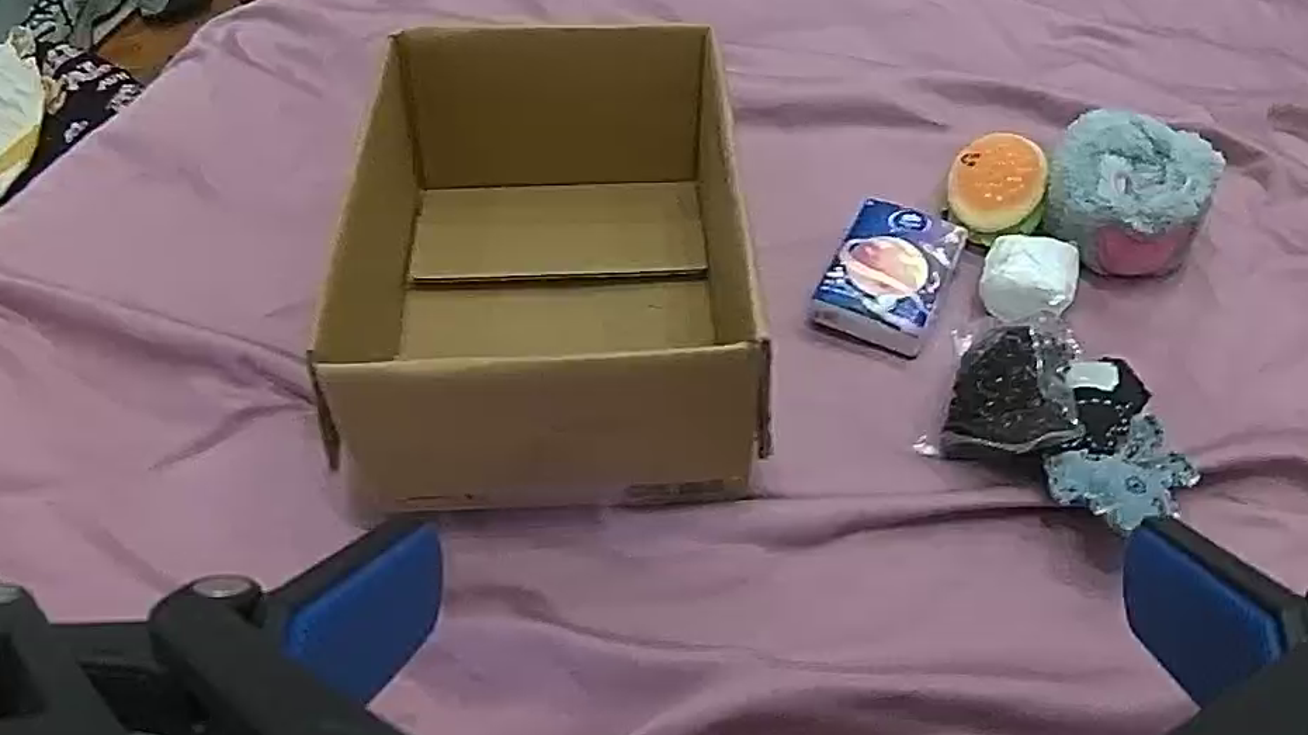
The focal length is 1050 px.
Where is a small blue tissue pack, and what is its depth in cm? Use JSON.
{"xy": [887, 274], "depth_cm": 46.6}
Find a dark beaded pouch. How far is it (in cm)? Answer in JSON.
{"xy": [1006, 394], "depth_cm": 40.9}
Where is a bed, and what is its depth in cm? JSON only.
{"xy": [1291, 127], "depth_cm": 61.3}
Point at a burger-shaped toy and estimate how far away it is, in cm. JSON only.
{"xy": [996, 180], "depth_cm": 50.5}
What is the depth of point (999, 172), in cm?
50.7
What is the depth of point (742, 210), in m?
0.383
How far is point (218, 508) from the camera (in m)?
0.384
